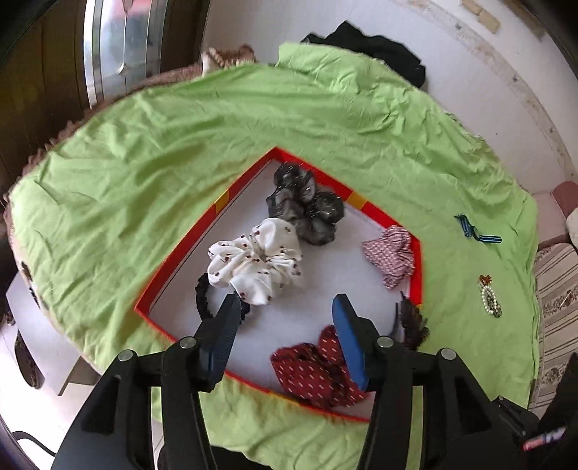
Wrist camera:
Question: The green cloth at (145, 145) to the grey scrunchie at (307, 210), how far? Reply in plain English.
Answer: Just about 23.5 cm.

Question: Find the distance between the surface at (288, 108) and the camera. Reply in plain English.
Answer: Its depth is about 41.4 cm.

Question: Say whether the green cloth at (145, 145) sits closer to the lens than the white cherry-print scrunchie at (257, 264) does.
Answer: no

